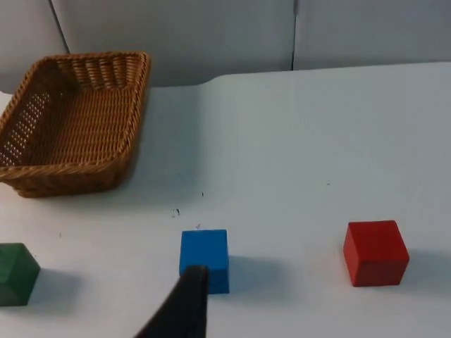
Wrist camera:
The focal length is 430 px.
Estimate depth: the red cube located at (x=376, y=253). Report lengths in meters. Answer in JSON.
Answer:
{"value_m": 0.427}
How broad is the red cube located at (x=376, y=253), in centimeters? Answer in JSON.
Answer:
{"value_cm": 6.7}
